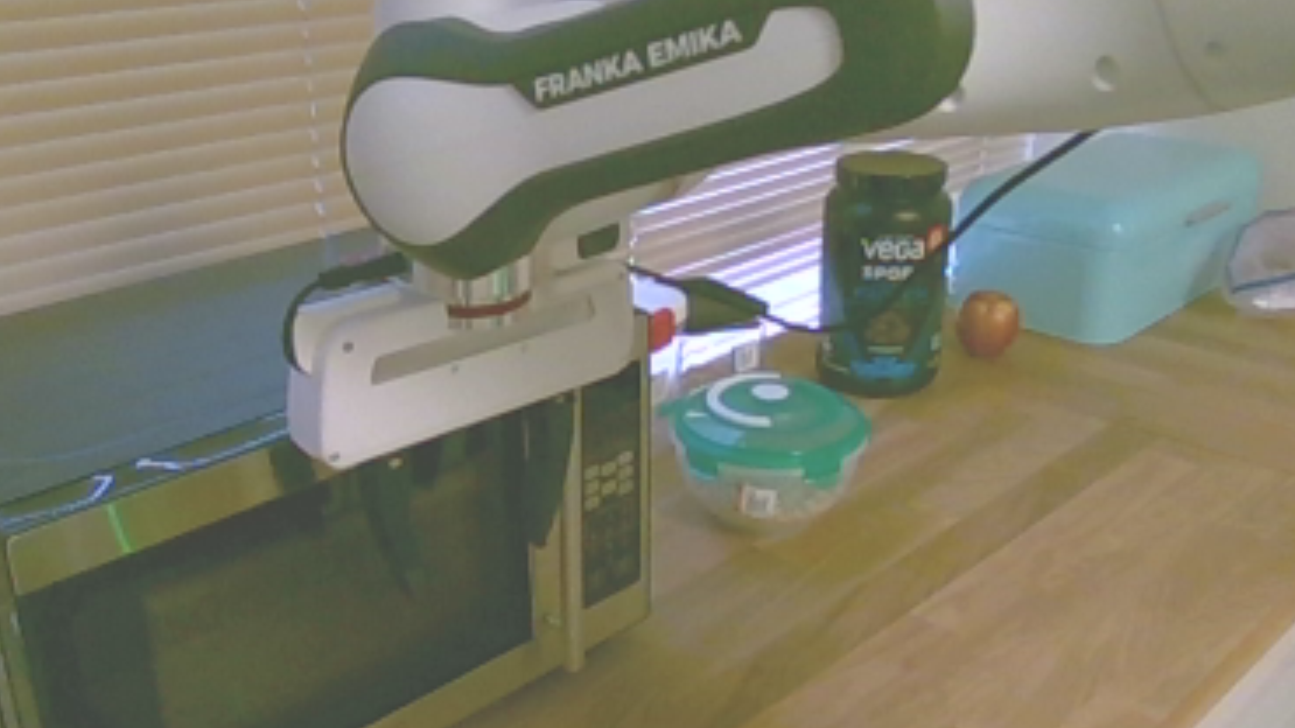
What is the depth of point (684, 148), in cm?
46.5
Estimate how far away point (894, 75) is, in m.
0.423
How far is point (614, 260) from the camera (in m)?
0.735
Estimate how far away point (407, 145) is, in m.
0.515
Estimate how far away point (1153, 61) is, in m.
0.414
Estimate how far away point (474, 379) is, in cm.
71.3
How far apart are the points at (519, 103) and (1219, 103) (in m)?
0.226
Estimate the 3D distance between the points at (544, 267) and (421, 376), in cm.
8.0
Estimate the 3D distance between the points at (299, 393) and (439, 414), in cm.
7.3
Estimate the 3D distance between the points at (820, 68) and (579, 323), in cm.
32.7
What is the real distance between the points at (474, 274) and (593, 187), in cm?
7.5
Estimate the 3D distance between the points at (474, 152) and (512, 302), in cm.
19.4
